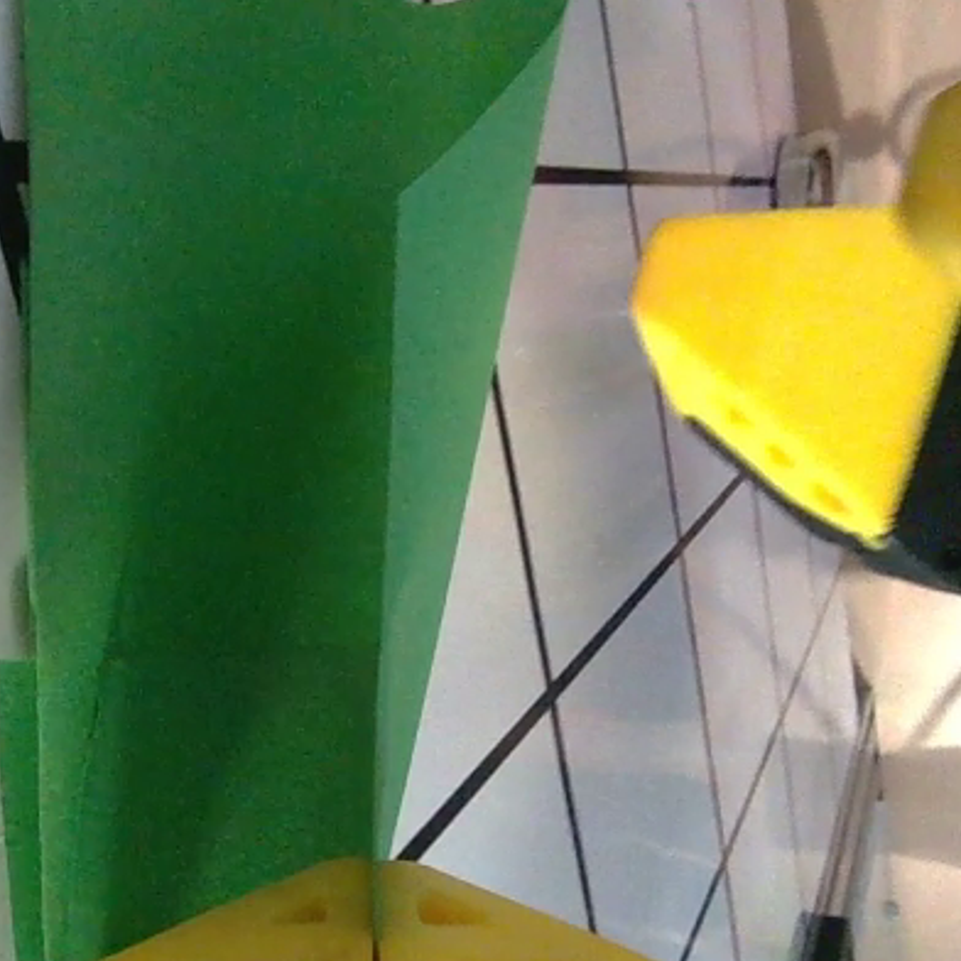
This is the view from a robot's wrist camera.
Tell me how to nudge the arm so it's aiming right at the bright green paper sheet located at x=285, y=153. Use centimeters. Answer in JSON. Positive means right and down.
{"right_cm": -1.0, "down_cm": -6.3}
Looking down the gripper's axis, how far ahead of the tips is the bright green paper sheet located at x=285, y=153 in centimeters? Answer in JSON.
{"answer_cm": 6.9}
